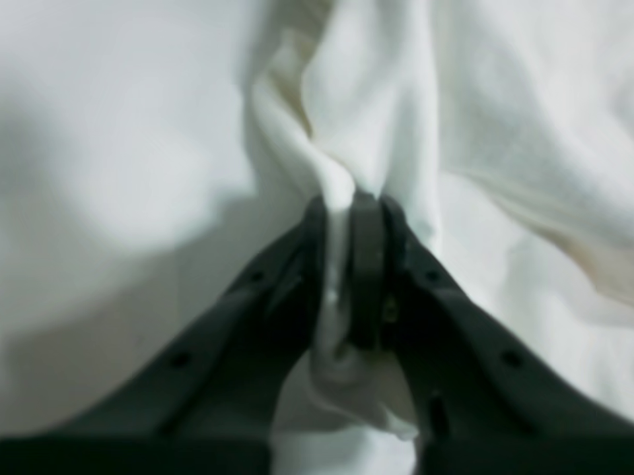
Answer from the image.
Operator: What depth would a depth sensor at the camera report for the spot at column 119, row 120? A rough figure will do.
Robot: About 11cm
Operator: Tell me the distance from the viewpoint to the spot at column 217, row 352. A rough figure will do.
Robot: About 6cm
Operator: Could you estimate how far the spot at column 6, row 204 is from the camera? A rough figure will do.
Robot: About 11cm
